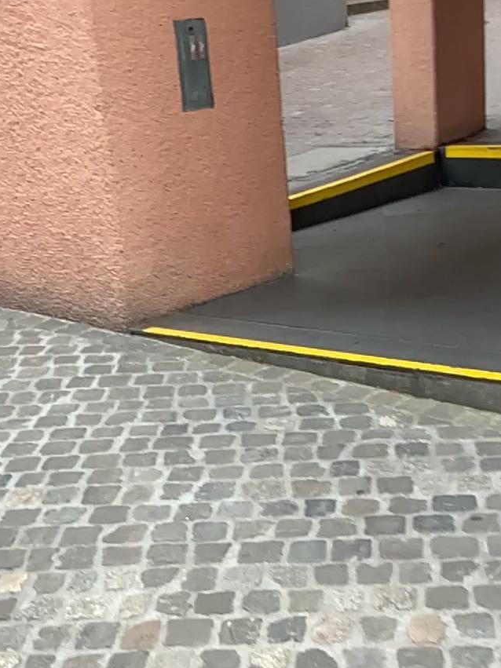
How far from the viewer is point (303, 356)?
4.01 m

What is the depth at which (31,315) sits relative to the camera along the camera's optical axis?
4758mm

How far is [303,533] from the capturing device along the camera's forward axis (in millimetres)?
3004

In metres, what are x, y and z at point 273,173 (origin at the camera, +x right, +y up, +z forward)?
(0.09, 0.62, 4.97)

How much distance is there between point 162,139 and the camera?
4.53m

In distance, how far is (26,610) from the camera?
2.80m

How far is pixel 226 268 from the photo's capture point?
15.9 ft

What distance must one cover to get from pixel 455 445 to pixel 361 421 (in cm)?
31

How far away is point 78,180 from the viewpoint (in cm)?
446

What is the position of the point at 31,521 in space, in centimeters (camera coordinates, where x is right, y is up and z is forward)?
(-56, -48, 319)

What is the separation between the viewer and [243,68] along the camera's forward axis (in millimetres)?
4745

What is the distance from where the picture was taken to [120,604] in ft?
9.15

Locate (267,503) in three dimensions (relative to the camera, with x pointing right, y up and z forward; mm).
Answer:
(44, -432, 3160)
